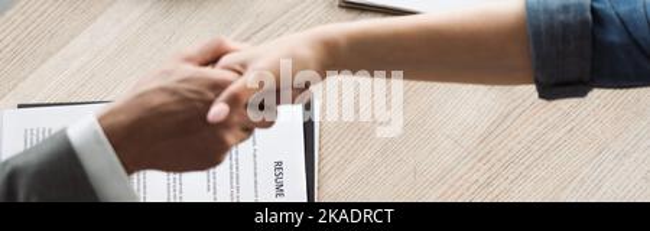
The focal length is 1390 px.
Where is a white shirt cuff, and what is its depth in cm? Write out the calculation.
Position in the image: (100, 162)
Edges: (78, 123), (123, 201)
Size in the image = √((123 − 78)² + (201 − 123)²) = 90 px
Physical size ≈ 7.5 cm
Distance = focal length × physical size / size in the image = 1390 × 7.5 / 90 = 115.8 cm
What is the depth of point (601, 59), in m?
1.167
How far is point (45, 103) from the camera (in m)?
1.361
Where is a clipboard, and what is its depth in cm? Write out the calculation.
Position in the image: (306, 130)
Edges: (0, 113), (315, 153)
Size in the image = √((315 − 0)² + (153 − 113)²) = 318 px
Physical size ≈ 30.9 cm
Distance = focal length × physical size / size in the image = 1390 × 30.9 / 318 = 135.1 cm
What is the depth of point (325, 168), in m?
1.347
